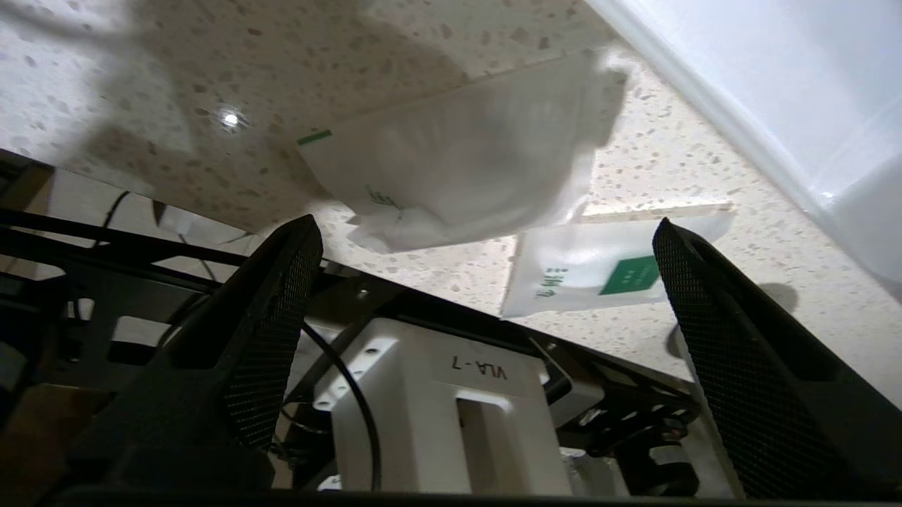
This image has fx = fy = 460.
From one end to the other, the plain sachet at pixel (465, 168) is roughly 0.098 m.
Comparing the plain sachet at pixel (465, 168) and the green-square sachet at pixel (614, 275), the more distant object is the green-square sachet.
